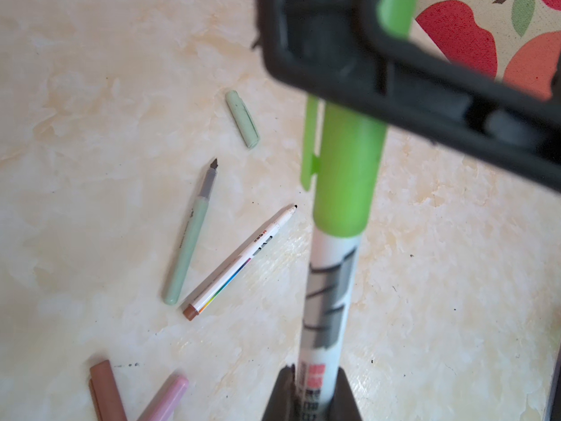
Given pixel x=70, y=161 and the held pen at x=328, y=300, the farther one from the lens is pixel x=70, y=161.
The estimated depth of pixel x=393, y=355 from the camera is 11 in.
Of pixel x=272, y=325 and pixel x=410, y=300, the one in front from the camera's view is pixel x=272, y=325.
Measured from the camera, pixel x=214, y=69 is 13 in away.
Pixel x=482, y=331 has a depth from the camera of 13 in.
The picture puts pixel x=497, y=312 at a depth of 13 in.
